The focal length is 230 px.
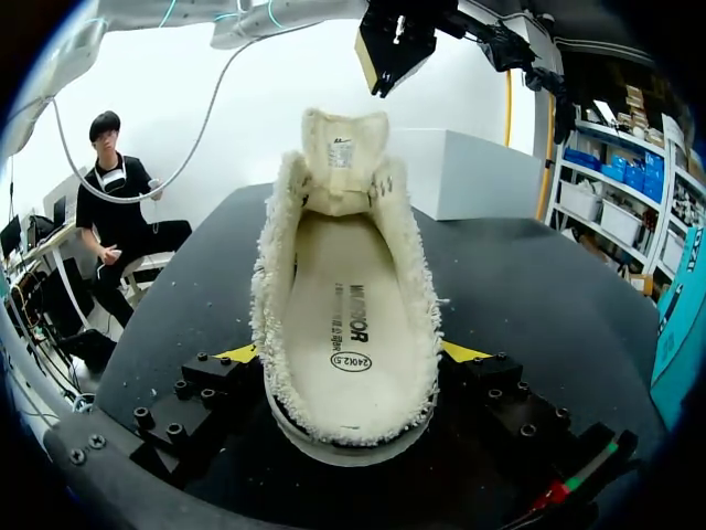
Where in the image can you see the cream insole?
(348, 319)

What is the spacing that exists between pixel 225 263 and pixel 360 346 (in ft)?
0.605

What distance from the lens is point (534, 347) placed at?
12.0 centimetres

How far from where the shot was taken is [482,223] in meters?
0.339

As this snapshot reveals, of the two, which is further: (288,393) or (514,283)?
(514,283)

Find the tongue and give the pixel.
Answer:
(343,156)

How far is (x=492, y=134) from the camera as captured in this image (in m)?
1.386

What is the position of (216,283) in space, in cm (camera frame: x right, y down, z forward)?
(-12.3, 1.9, 18.1)

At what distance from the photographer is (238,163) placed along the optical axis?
119.6cm

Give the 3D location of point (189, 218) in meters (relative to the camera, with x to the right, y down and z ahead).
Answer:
(-1.136, -0.303, 1.287)

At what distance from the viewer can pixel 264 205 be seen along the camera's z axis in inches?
15.70

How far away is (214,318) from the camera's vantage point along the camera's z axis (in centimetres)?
14.4

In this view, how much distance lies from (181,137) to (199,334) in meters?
1.534

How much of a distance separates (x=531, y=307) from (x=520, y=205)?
12.91 inches

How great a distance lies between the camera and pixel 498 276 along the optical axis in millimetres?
202

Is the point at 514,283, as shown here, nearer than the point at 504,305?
No

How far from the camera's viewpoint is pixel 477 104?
49.70 inches

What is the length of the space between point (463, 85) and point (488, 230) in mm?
1613

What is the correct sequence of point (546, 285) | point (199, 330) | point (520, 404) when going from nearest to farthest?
1. point (520, 404)
2. point (199, 330)
3. point (546, 285)
